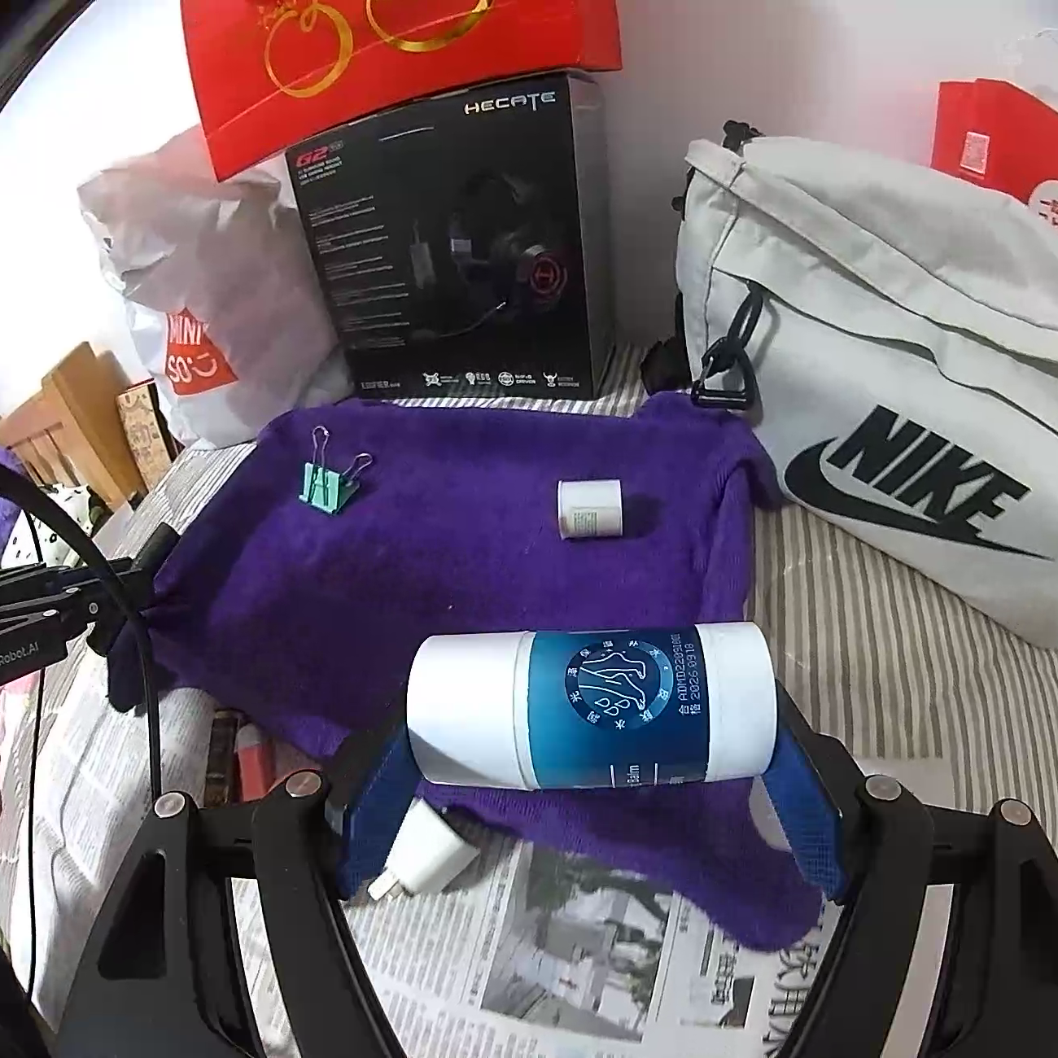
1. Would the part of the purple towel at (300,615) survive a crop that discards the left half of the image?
no
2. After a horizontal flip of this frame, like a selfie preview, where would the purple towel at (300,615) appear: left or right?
right
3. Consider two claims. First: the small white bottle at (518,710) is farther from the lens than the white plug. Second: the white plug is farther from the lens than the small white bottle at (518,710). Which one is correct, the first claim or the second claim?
the second claim
